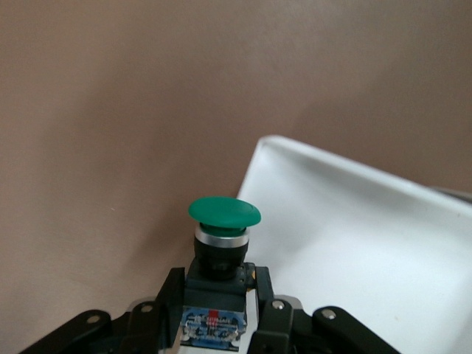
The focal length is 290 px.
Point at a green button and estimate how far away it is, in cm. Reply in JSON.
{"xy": [222, 215], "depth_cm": 14.6}
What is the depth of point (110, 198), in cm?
28.0
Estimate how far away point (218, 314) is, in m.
0.138
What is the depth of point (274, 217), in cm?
25.0
